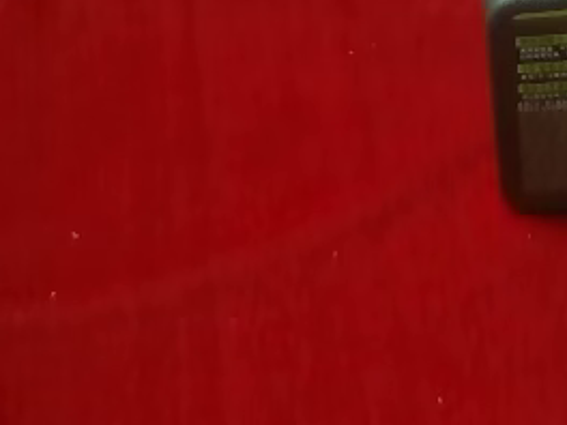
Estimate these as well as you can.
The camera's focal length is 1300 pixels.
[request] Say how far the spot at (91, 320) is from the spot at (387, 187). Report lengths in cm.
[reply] 11.4 centimetres
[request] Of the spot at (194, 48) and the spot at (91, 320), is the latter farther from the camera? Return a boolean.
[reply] false
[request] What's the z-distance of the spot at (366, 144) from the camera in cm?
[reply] 48.4 centimetres
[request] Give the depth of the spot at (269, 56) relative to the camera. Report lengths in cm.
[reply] 52.1 centimetres
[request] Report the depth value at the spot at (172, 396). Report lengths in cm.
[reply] 43.0 centimetres
